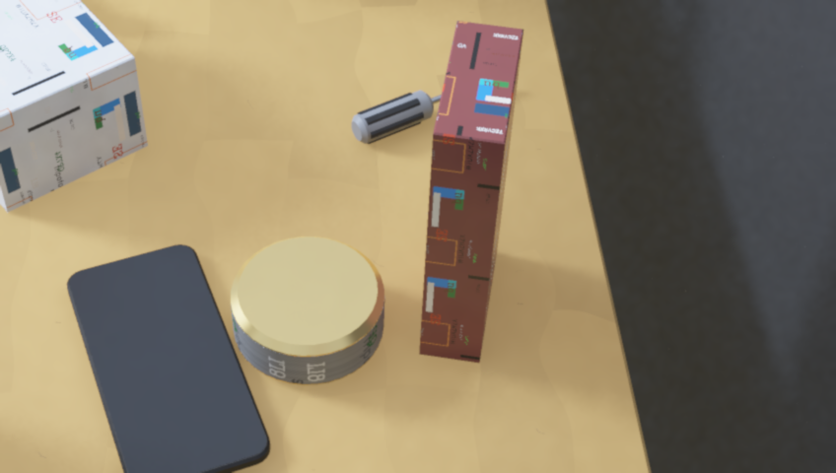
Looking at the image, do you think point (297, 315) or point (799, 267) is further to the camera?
point (799, 267)

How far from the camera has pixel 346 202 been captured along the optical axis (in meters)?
0.87

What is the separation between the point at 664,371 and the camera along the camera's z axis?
1141 millimetres

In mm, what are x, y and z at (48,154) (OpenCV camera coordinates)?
(-221, -49, 842)

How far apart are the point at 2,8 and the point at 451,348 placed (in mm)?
348

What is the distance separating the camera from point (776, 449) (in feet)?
2.87

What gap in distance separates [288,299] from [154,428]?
9.9cm

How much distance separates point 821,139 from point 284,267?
306 mm

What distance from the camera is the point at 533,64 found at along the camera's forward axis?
95.9cm

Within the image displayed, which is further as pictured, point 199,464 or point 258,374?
point 258,374

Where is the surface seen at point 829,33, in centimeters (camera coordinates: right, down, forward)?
(22.3, -11.0, 76.3)

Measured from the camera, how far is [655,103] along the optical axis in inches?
44.94

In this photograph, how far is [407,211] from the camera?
0.86 m

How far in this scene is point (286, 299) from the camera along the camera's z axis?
0.77m

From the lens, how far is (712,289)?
3.281 feet

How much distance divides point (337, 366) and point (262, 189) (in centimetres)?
15.6

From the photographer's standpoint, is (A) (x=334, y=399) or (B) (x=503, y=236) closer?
(A) (x=334, y=399)
